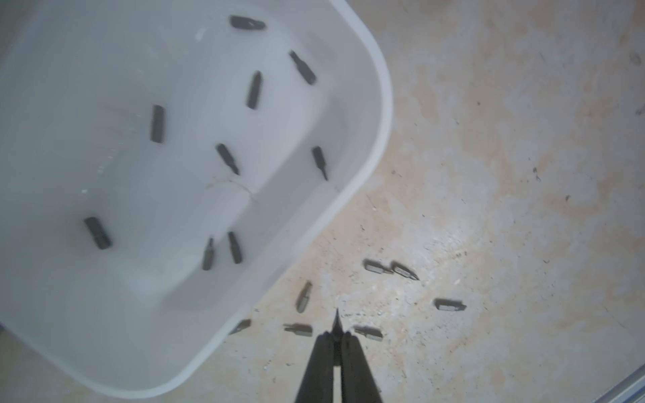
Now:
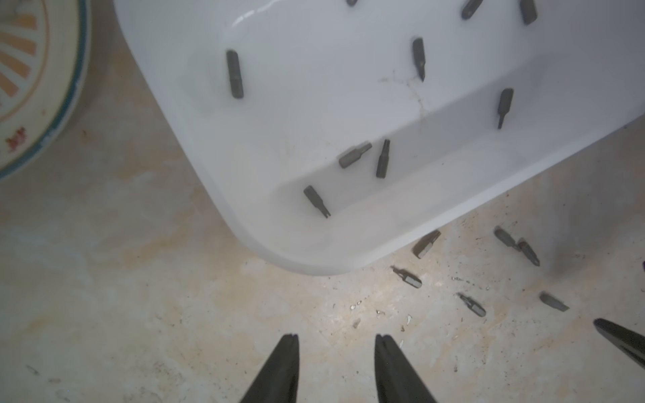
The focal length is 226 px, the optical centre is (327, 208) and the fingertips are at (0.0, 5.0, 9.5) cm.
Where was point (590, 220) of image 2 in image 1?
[457, 219]
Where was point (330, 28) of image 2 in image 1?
[152, 167]
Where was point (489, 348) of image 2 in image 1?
[404, 363]
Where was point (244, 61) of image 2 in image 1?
[103, 219]
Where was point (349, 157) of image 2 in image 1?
[206, 258]
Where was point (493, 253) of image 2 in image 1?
[371, 282]
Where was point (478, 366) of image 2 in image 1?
[400, 381]
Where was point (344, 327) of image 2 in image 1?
[265, 385]
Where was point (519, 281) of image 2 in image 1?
[408, 297]
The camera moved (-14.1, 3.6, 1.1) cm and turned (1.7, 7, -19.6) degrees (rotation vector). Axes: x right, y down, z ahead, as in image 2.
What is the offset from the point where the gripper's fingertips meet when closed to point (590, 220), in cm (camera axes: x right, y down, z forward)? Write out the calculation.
Same point in image 1: (457, 219)
Lens distortion: small
Corrected for the turn = (457, 219) rotated by (-1.7, -7, 19.6) degrees = (412, 261)
Parallax in x = 412 − 590 = -178 px
Pixels from centre = 412 − 327 = 85 px
Depth = (focal length × move right − pixels from centre × move ahead) ÷ parallax = (226 × (-14.1) − 85 × 1.1) ÷ (-178) = (-3186.6 − 93.5) ÷ (-178) = -3280.1 ÷ (-178) = 18.4 cm
Right of the camera = (x − centre x) × depth ÷ focal length = (590 − 327) × 18.4 ÷ 226 = 21.4 cm
Down from the camera = (y − centre y) × depth ÷ focal length = (220 − 208) × 18.4 ÷ 226 = 1.0 cm
From the fingertips = (right, down, depth) − fingertips = (21.4, 1.0, 18.4) − (0.0, 5.0, 9.5) = (21.4, -4.0, 8.9) cm
Between the fingers? no
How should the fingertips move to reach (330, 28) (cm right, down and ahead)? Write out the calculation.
Same point in image 1: (152, 167)
Lens distortion: small
Corrected for the turn = (152, 167) rotated by (-1.7, -7, 19.6) degrees = (132, 103)
Parallax in x = 132 − 330 = -198 px
Pixels from centre = 132 − 327 = -195 px
Depth = (focal length × move right − pixels from centre × move ahead) ÷ parallax = (226 × (-14.1) − (-195) × 1.1) ÷ (-198) = (-3186.6 − (-214.5)) ÷ (-198) = -2972.1 ÷ (-198) = 15.0 cm
Right of the camera ≈ 0.2 cm
Down from the camera ≈ -11.2 cm
From the fingertips = (right, down, depth) − fingertips = (0.2, -11.2, 15.0) − (0.0, 5.0, 9.5) = (0.2, -16.2, 5.5) cm
Between the fingers? no
